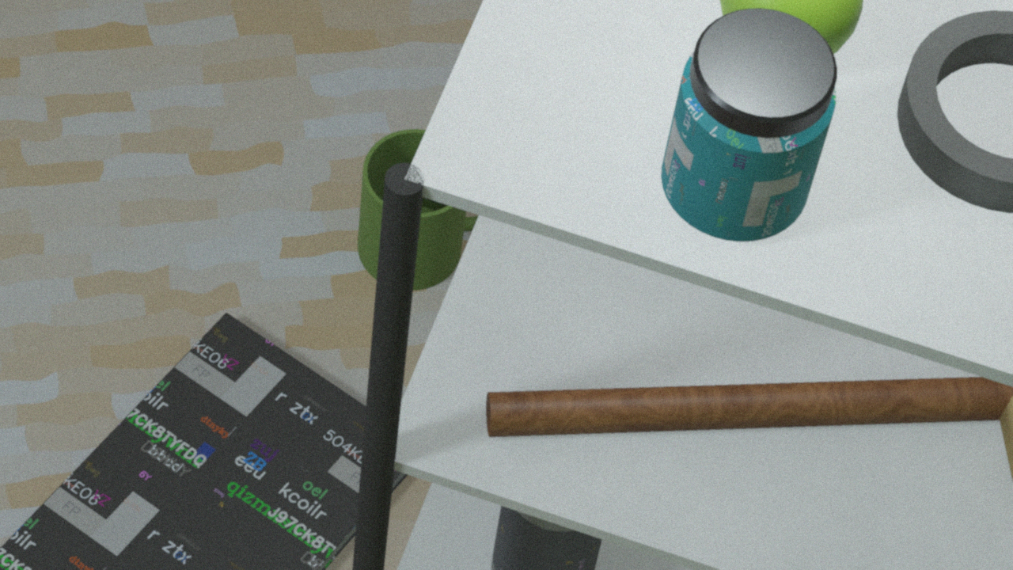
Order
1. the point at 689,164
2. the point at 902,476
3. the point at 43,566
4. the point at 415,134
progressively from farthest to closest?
1. the point at 415,134
2. the point at 43,566
3. the point at 902,476
4. the point at 689,164

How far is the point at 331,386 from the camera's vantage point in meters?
1.843

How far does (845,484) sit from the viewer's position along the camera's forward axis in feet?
5.045

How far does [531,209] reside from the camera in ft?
4.269

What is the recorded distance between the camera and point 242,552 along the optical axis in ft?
5.807

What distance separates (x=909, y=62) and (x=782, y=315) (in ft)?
0.863

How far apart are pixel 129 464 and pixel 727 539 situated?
0.464m

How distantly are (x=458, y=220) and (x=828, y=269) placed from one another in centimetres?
59.8

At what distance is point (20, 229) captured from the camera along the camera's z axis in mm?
1908

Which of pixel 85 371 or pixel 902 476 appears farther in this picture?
pixel 85 371

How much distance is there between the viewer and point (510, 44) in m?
1.354

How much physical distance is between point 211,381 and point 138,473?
8.4 cm

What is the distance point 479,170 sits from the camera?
51.61 inches

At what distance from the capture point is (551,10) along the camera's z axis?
1368 millimetres

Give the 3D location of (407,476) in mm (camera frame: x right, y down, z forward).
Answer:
(-65, 126, 1827)

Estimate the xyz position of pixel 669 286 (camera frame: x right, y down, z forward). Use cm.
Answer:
(9.4, 0.1, 160.0)

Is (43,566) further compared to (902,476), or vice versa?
(43,566)
